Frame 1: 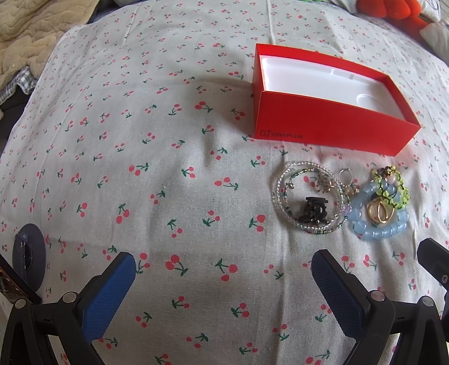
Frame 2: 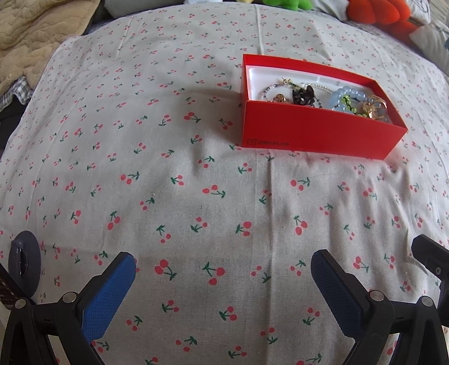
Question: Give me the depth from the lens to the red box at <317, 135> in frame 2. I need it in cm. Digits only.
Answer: 17.8

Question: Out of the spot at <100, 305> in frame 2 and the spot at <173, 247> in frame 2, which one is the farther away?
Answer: spot at <173, 247> in frame 2

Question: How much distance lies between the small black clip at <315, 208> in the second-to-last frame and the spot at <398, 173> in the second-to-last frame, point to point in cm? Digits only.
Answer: 12.3

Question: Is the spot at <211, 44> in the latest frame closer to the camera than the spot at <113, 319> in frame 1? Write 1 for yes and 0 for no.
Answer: 0

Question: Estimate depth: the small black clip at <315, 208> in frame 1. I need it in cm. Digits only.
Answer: 14.8

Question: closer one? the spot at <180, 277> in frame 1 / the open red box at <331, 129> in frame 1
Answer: spot at <180, 277> in frame 1

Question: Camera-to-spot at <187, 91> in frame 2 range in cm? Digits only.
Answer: 23.8

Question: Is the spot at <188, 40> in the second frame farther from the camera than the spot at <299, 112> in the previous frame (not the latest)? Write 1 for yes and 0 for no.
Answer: 1

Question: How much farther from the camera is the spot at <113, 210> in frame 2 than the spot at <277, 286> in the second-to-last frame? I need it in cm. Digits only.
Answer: 3.6

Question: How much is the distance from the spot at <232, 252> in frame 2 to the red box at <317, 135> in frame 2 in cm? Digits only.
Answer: 13.1

